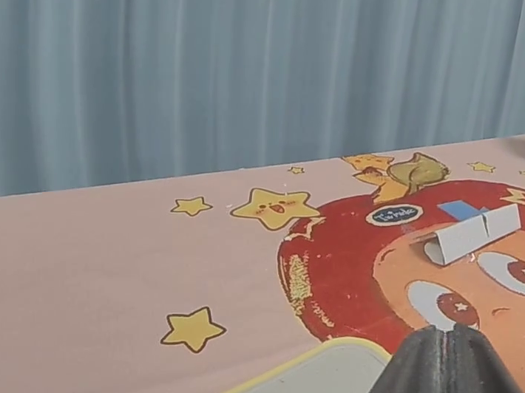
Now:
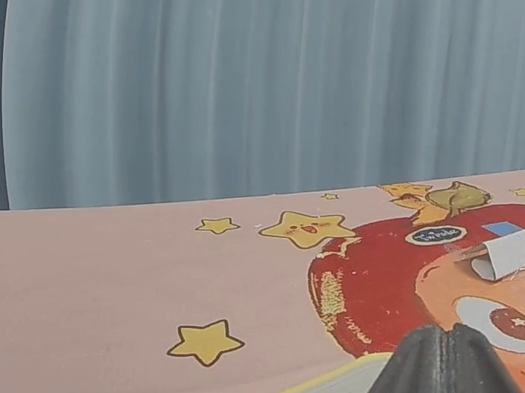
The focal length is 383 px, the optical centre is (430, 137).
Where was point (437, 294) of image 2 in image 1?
[392, 278]
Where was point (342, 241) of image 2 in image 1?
[308, 222]
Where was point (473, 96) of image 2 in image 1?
[441, 55]
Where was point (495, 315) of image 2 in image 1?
[441, 299]
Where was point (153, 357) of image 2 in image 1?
[147, 346]
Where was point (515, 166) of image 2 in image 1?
[477, 131]
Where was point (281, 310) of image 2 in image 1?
[255, 295]
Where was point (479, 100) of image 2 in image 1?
[447, 60]
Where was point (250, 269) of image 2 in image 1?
[225, 253]
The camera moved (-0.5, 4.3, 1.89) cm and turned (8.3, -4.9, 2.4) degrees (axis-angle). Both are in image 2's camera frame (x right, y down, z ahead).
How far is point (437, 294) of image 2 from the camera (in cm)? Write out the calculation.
In image 1: (392, 278)
Lens distortion: too large to triangulate
Depth ≈ 25.0 cm
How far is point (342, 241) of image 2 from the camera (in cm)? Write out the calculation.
In image 1: (308, 222)
Lens distortion: small
Corrected for the turn = (308, 222) rotated by (-8.3, 4.9, -2.4) degrees = (344, 284)
Shift in y = 284 - 241 = 43 px
Pixels from centre = 284 - 137 = 147 px
Depth = (focal length * move down - pixels from centre * move ahead) / shift = (383 * 4.3 - 147 * 1.89) / 43 = (1646.9 - 277.83) / 43 = 1369.07 / 43 = 31.8 cm
